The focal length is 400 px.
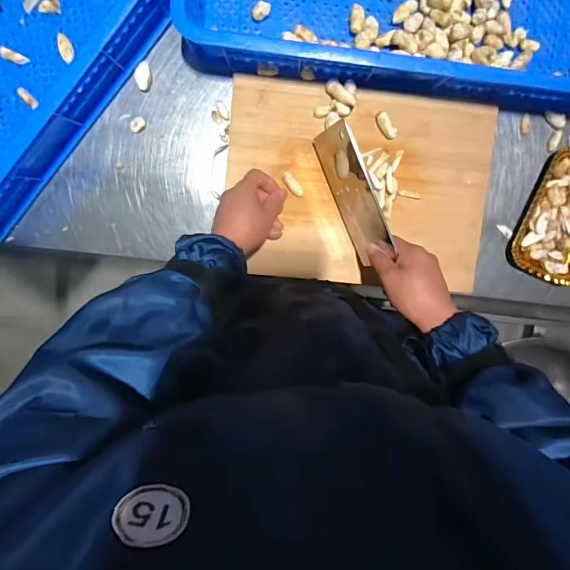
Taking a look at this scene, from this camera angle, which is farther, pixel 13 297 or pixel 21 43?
pixel 13 297

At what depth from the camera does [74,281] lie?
137.2 centimetres

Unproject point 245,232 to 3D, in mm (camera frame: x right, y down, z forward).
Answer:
(-45, -65, 466)

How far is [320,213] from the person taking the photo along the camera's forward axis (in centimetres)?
56.4

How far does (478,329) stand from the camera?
40.7 centimetres

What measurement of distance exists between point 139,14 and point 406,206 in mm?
433

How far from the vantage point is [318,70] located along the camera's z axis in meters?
0.53

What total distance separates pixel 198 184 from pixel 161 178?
0.176ft

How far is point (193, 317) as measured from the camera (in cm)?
39.9

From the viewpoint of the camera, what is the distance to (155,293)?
1.268 ft

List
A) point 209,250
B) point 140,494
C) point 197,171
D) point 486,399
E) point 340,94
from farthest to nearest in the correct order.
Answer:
1. point 197,171
2. point 340,94
3. point 209,250
4. point 486,399
5. point 140,494

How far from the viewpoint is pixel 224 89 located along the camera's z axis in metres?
0.55

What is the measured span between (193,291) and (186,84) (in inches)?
12.78

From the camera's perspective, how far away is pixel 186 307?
0.40m

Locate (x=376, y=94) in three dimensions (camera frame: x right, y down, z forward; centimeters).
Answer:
(12.7, -26.5, 52.4)

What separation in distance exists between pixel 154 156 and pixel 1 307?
109.4cm

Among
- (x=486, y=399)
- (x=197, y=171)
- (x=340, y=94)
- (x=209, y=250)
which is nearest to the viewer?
(x=486, y=399)

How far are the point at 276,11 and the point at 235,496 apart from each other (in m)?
0.58

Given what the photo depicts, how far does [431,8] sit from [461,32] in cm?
5.3

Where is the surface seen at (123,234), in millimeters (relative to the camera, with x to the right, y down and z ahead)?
(-234, -78, 596)

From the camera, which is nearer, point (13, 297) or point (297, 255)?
point (297, 255)

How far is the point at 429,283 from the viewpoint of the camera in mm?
438

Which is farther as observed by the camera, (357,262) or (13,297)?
(13,297)
